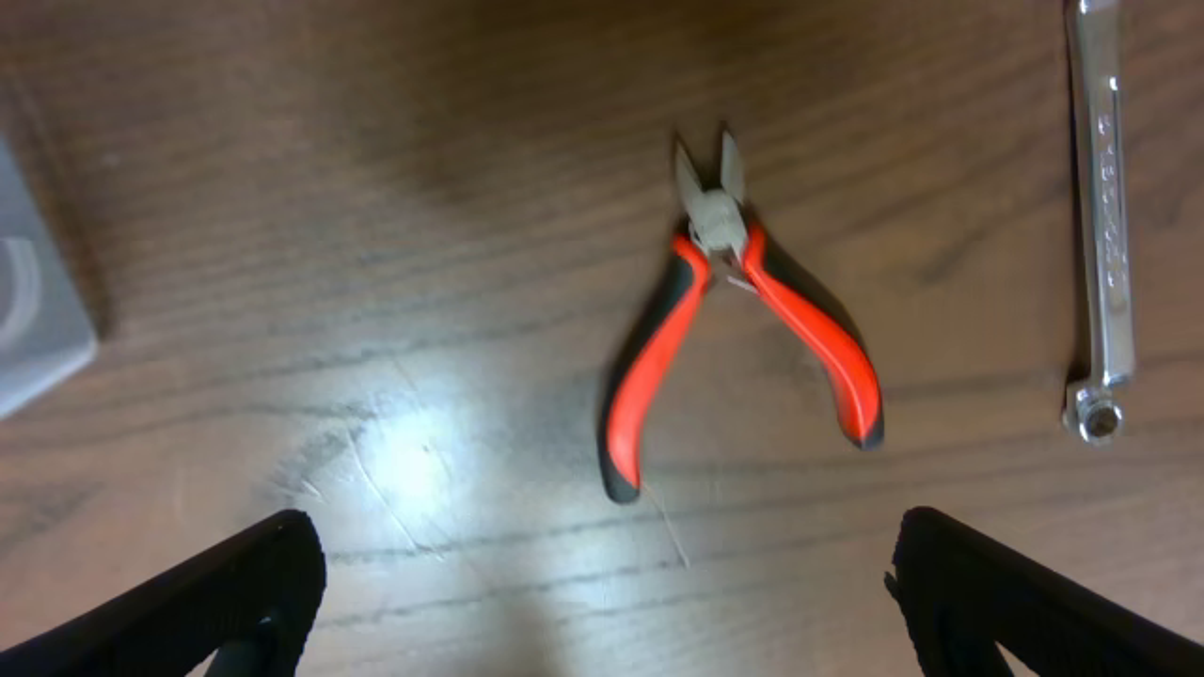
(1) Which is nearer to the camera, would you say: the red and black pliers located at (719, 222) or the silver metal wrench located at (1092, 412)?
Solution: Looks like the red and black pliers.
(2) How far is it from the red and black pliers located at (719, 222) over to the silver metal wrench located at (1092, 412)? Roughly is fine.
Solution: About 144 millimeters, straight-line.
